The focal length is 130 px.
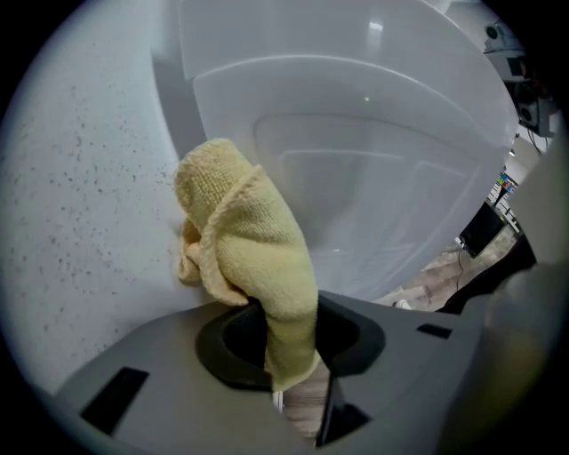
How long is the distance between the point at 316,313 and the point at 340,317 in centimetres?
1.9

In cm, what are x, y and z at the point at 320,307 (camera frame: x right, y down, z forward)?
(2.3, 5.2, 7.6)

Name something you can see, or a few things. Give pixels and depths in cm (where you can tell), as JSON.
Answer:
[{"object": "speckled white wall", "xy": [79, 195]}, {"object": "cloth", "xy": [244, 259], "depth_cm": 6.5}]

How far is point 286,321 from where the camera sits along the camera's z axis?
0.069m

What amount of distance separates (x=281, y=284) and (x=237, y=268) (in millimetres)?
24

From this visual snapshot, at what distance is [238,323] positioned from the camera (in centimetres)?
5.8

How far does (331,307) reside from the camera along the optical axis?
7.0 centimetres

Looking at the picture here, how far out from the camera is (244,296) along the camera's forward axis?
0.237 feet

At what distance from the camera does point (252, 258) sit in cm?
6.6

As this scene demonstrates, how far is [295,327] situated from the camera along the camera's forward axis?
0.071m

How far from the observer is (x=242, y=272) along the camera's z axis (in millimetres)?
65

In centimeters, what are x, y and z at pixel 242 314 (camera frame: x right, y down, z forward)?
(-2.2, 4.7, 6.1)

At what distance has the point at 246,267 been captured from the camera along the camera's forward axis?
0.065 metres
